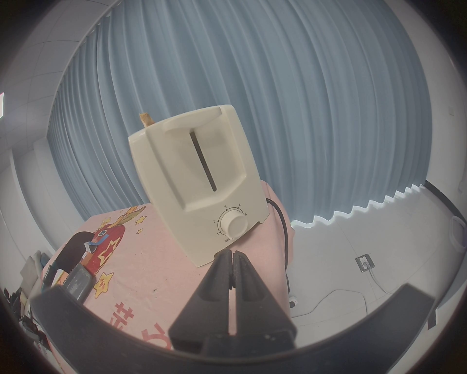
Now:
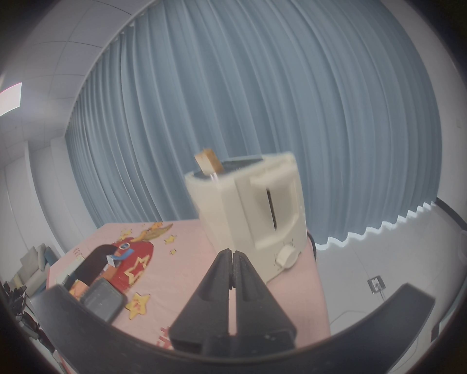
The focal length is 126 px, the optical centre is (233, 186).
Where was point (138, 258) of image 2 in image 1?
[110, 242]
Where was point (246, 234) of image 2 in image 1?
[168, 192]
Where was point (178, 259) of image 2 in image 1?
[143, 237]
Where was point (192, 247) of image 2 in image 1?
[157, 225]
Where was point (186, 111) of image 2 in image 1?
[161, 92]
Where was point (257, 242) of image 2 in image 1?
[188, 205]
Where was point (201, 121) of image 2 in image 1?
[176, 101]
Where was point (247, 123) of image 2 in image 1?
[223, 100]
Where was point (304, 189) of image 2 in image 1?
[286, 166]
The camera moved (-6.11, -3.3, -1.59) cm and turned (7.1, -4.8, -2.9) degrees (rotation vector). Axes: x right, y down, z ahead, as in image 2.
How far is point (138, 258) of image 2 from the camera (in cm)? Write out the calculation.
Same point in image 1: (110, 242)
Lens distortion: too large to triangulate
Depth ≈ 26.7 cm
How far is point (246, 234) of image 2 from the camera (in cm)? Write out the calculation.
Same point in image 1: (168, 192)
Lens distortion: small
With the camera's turn undone = (168, 192) rotated by (-7.1, 4.8, 2.9) degrees = (180, 204)
Shift in x = 180 - 246 = -66 px
Pixels from centre = 180 - 233 = -53 px
Depth = (focal length · move right - pixels from centre · move ahead) / shift = (126 · (-6.11) - (-53) · (-1.59)) / (-66) = (-769.86 - 84.27) / (-66) = -854.13 / (-66) = 12.9 cm
